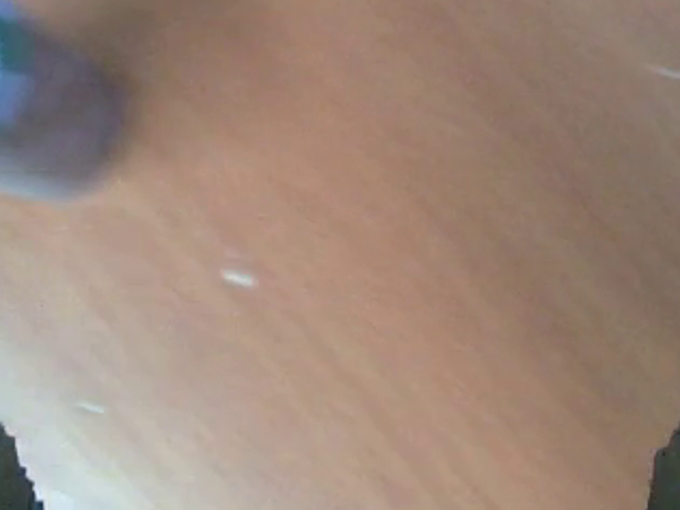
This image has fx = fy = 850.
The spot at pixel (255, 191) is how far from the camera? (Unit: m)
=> 0.217
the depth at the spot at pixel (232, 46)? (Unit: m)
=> 0.218
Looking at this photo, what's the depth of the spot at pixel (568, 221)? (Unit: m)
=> 0.214
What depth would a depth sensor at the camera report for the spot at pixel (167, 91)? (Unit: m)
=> 0.218
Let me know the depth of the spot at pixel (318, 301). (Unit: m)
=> 0.216
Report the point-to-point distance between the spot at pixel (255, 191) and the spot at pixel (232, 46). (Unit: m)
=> 0.039
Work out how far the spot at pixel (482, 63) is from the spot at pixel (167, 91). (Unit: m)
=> 0.082
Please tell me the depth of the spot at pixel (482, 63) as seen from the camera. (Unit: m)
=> 0.215
